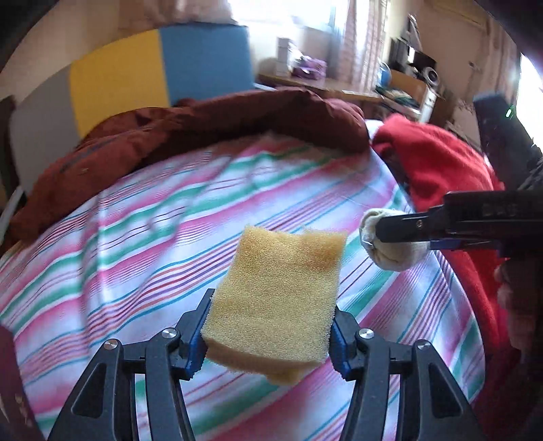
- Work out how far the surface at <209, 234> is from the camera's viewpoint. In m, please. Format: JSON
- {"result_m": 0.202}
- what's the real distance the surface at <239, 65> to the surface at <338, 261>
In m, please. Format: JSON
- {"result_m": 0.922}
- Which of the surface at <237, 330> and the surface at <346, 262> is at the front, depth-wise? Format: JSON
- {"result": "surface at <237, 330>"}
